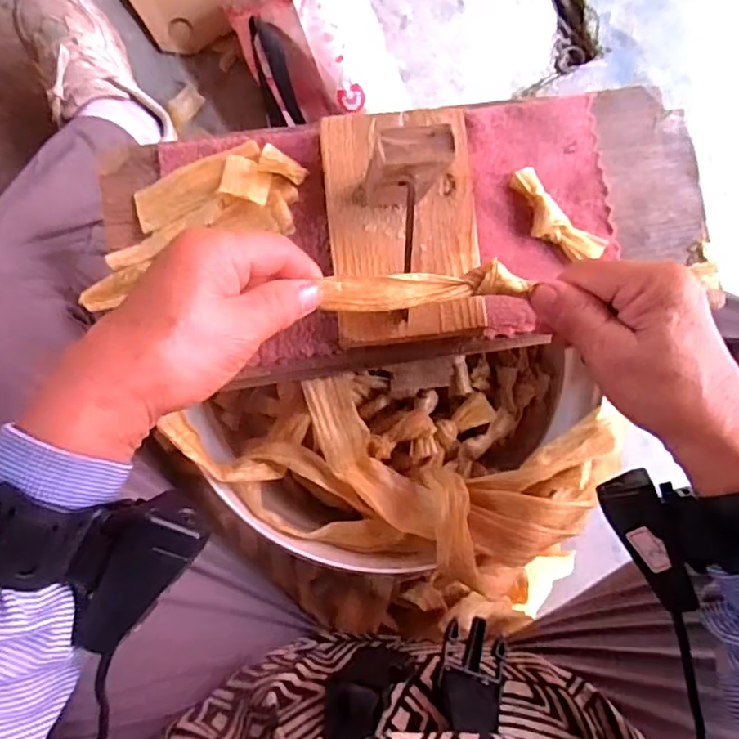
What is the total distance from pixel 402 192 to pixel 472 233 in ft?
0.162

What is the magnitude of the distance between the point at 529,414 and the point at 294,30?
43.4 cm

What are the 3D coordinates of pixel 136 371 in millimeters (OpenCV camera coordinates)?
(-93, 1, 239)

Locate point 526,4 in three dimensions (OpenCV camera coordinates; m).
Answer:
(0.191, -0.446, 0.733)

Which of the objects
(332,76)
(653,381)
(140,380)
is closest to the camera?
(140,380)

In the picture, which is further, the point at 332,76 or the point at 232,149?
the point at 332,76

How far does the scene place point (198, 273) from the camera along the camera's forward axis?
255 millimetres

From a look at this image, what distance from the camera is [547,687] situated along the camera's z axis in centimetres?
34.6

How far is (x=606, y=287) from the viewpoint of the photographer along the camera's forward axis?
0.966 feet

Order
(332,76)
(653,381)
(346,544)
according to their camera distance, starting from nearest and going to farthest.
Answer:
(653,381) < (346,544) < (332,76)

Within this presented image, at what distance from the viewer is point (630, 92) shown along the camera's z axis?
1.305 feet

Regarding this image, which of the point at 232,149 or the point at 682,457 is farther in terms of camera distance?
the point at 232,149

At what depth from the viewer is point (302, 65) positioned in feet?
1.962

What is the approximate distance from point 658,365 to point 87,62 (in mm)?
590

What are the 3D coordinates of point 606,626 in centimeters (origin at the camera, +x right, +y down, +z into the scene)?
(15.9, 17.2, 40.2)

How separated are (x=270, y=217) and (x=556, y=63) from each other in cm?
55.5

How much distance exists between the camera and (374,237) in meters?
0.366

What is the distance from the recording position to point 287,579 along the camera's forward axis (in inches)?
17.91

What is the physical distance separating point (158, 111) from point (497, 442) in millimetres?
479

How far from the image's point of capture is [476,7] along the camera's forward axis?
725mm

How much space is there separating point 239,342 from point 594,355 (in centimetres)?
16.7

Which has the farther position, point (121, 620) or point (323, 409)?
point (323, 409)

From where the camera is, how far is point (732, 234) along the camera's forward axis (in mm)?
817
